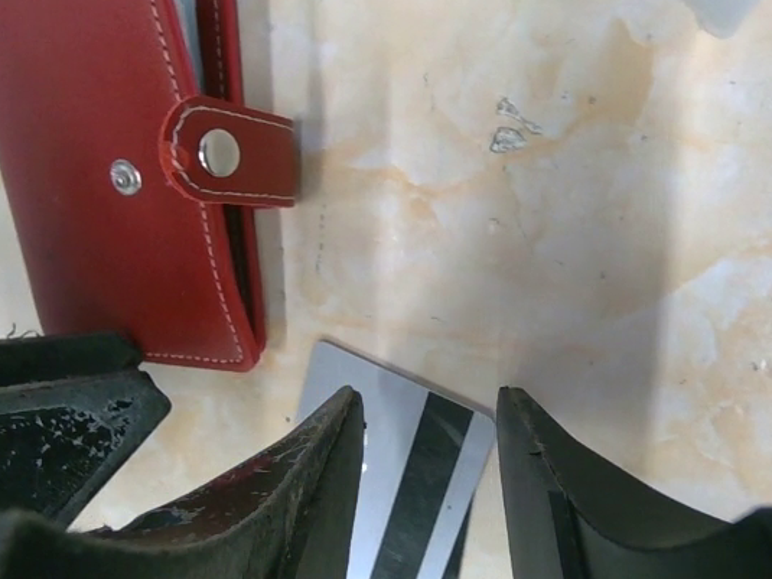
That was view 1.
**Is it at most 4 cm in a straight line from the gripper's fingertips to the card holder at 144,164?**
no

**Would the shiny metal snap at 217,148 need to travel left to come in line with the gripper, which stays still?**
no

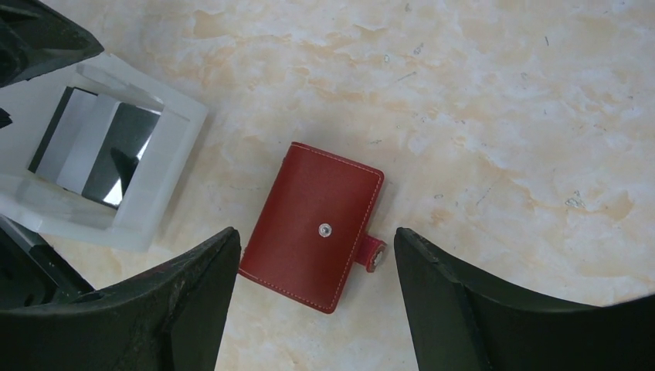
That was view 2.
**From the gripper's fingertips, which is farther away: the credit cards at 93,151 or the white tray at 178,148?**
the credit cards

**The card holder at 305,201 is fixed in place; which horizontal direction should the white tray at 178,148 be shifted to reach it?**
right

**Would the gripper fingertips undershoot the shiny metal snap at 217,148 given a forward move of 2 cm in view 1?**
yes

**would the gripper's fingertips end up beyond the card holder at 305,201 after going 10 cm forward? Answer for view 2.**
yes

